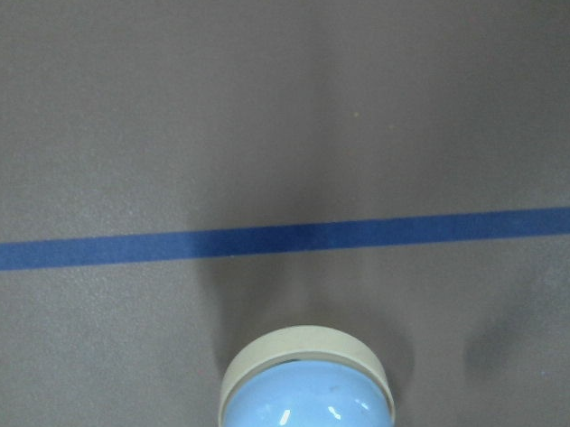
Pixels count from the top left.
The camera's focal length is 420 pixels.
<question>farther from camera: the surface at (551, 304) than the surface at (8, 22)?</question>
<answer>yes</answer>
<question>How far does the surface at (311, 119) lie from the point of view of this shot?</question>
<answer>Its depth is about 14.4 centimetres.</answer>
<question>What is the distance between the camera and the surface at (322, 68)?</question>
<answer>Roughly 13.8 centimetres.</answer>
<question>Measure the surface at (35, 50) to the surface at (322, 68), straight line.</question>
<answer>Around 9.2 centimetres, point to point.</answer>
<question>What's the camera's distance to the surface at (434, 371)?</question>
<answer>Maybe 18.3 centimetres.</answer>
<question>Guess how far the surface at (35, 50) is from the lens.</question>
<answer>I'd say 13.3 centimetres.</answer>
